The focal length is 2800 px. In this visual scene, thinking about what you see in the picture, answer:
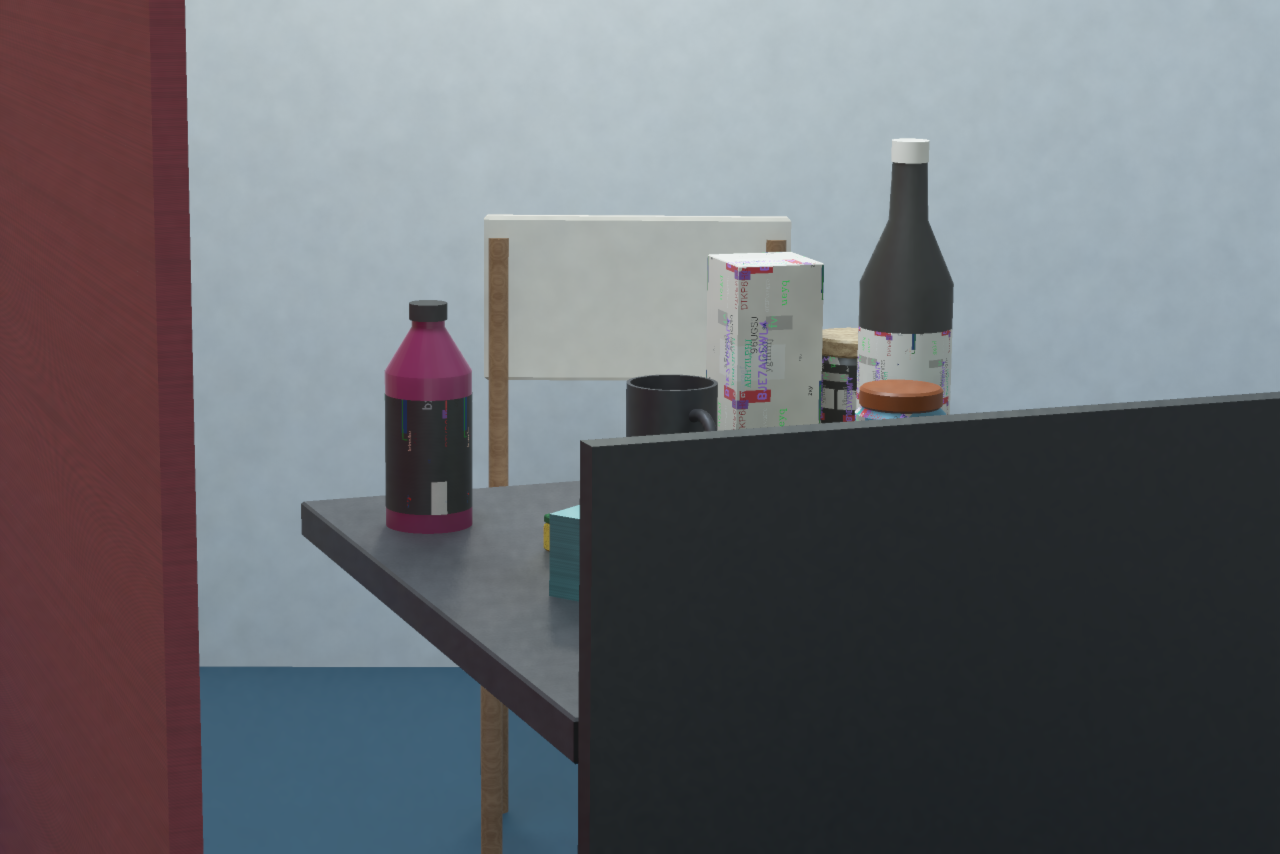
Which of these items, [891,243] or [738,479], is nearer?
[738,479]

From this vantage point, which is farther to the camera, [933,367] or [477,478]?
[477,478]

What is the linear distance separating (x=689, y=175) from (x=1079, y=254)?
65.4 cm

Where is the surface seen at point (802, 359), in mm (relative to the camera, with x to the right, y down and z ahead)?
(133, -55, 2298)

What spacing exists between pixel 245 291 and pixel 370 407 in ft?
0.913

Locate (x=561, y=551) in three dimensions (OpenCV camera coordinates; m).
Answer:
(-0.056, 0.089, 1.995)

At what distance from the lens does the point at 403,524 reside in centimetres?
219.5

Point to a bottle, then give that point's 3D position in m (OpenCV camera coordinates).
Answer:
[428,428], at (-0.164, 0.001, 2.175)

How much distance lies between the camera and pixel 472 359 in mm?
4596

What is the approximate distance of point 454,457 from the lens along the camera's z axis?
7.177ft

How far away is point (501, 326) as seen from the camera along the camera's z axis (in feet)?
12.573

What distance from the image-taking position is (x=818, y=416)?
2.312m

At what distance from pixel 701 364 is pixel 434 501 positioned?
1700 mm

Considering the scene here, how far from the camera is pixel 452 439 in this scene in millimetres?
2184

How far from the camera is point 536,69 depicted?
177.41 inches

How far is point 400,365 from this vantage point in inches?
85.75

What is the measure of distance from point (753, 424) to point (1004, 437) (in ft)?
1.903

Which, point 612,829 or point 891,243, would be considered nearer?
point 612,829
